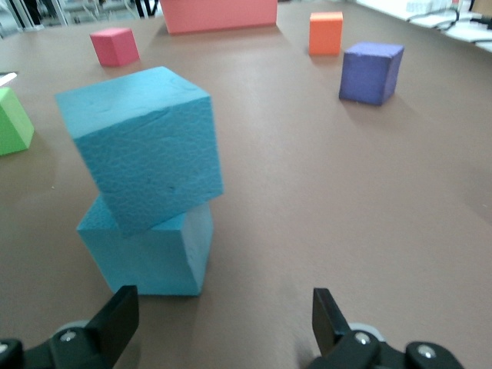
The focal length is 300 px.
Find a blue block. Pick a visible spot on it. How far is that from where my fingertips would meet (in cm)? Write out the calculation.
Where the fingertips would meet: at (228, 294), depth ≈ 16.4 cm
Blue block: at (371, 64), depth ≈ 36.6 cm
Forward = object depth − fingertip depth = 36.6 − 16.4 = 20.2 cm
Right of the fingertips ≈ 16.4 cm
Down from the fingertips ≈ -20.9 cm
Total distance = √(forward² + right² + down²) = √(20.2² + 16.4² + (-20.9)²) = 33.4 cm
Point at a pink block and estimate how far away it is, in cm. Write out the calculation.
Pixel: (115, 45)
Edge pixels: (96, 52), (134, 41)
Size in the image = √((134 − 96)² + (52 − 41)²) = 40 px
Actual size ≈ 8.2 cm
Depth = focal length × actual size ÷ size in the image = 300 × 8.2 ÷ 40 = 61.5 cm
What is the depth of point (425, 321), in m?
0.17
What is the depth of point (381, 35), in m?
0.67
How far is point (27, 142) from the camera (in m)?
0.37
